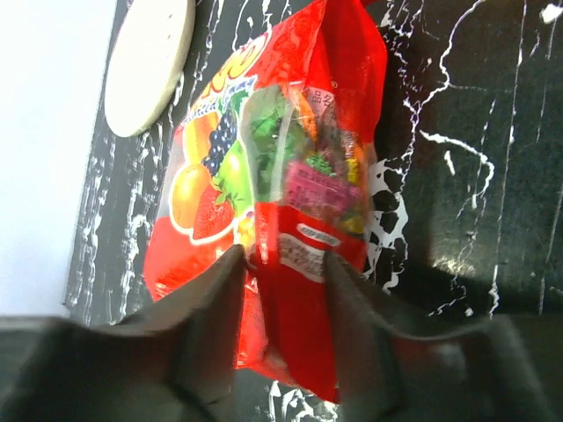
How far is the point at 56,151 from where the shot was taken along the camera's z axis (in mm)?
566

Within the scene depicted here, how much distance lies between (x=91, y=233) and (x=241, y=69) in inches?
16.70

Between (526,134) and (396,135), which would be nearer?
(526,134)

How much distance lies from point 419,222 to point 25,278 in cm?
62.6

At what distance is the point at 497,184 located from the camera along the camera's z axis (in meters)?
0.135

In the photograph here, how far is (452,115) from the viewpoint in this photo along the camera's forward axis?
151 millimetres

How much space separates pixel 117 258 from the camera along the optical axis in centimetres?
40.4

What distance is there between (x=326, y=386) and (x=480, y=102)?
0.437ft

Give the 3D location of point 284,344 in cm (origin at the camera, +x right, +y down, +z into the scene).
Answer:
(0.0, 4.9, 13.1)

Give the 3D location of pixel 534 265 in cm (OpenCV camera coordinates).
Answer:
(9.0, 1.8, 12.2)

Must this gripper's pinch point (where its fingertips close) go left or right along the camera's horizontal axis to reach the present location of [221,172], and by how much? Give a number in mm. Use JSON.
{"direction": "left", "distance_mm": 28}

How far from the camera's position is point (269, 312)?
13.2cm

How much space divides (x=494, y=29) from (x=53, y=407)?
18.6 cm

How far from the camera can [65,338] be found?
0.041 metres

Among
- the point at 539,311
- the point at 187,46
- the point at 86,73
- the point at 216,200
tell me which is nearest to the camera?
the point at 539,311

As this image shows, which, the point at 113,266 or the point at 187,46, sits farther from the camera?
the point at 113,266

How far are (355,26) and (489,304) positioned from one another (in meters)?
0.128

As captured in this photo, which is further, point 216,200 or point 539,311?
point 216,200

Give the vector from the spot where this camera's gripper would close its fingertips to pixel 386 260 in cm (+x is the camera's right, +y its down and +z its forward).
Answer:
(5.0, 0.2, 1.4)

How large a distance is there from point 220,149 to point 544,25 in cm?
14.1

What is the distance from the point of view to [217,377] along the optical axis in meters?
0.112

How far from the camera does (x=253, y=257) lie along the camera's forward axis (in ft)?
0.451

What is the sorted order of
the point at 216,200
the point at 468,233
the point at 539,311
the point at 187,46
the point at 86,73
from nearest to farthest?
the point at 539,311 → the point at 468,233 → the point at 216,200 → the point at 187,46 → the point at 86,73

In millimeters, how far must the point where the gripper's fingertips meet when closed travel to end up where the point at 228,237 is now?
26

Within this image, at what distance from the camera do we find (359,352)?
0.329 ft

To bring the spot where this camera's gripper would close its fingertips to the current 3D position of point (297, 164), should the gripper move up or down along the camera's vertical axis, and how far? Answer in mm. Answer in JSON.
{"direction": "up", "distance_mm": 38}

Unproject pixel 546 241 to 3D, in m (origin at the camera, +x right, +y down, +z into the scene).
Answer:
(0.093, 0.009, 0.121)
